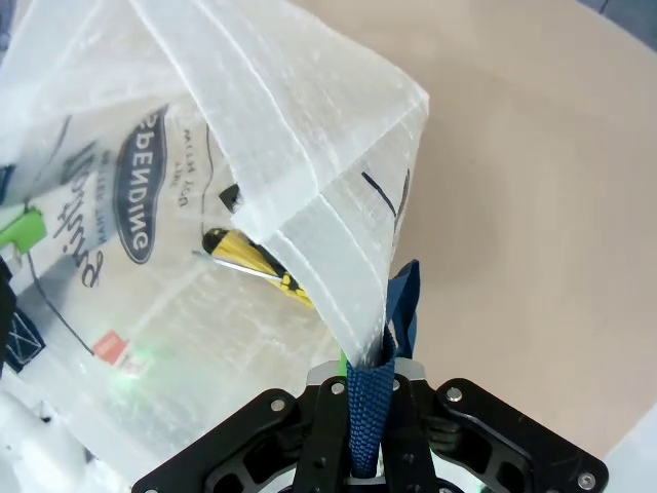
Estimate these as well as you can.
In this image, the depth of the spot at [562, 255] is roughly 34.6 centimetres.
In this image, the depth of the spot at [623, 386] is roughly 36.8 centimetres.
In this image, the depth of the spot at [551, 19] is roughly 26.6 centimetres.
